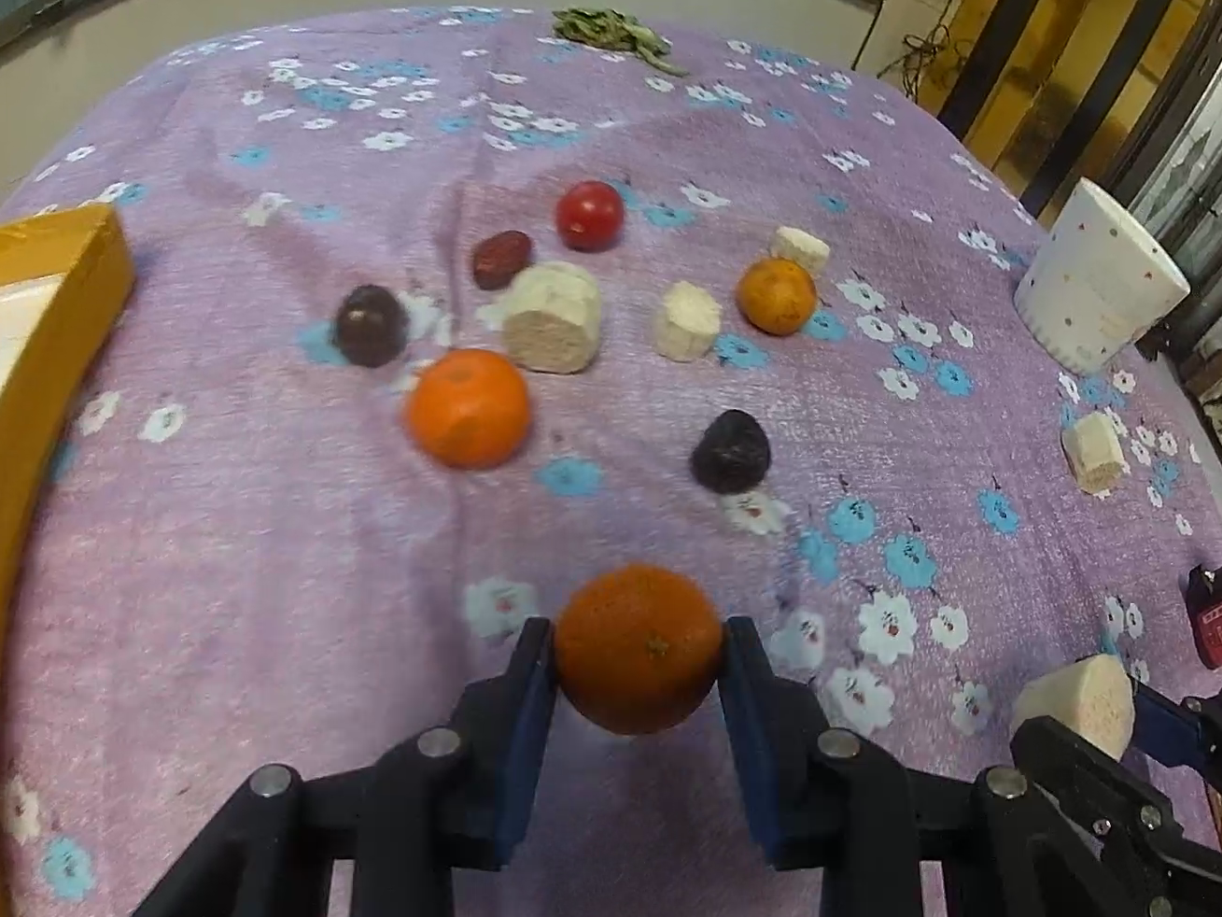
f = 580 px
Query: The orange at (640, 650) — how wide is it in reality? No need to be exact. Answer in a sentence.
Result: The true width of the orange at (640, 650) is 33 mm.
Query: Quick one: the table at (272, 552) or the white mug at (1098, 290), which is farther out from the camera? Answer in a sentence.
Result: Between the white mug at (1098, 290) and the table at (272, 552), the one lying at greater depth is the white mug.
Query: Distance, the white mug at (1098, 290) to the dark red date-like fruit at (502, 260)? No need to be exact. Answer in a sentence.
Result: Measured point to point, the white mug at (1098, 290) and the dark red date-like fruit at (502, 260) are 324 mm apart.
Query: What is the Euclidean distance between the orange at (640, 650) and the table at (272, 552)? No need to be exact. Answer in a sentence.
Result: Going straight from the orange at (640, 650) to the table at (272, 552) covers 110 mm.
